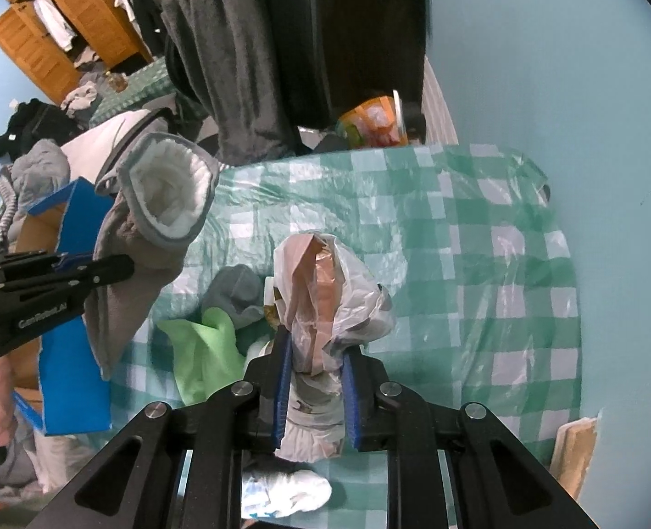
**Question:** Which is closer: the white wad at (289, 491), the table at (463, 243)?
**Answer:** The white wad is the nearer one.

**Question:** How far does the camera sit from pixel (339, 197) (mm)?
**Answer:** 280mm or so.

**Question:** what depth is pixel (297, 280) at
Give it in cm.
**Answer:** That's 11.5cm.

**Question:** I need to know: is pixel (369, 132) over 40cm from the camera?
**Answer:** yes

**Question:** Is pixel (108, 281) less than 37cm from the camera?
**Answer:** yes

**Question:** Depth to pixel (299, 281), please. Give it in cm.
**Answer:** Somewhere near 11.5cm.

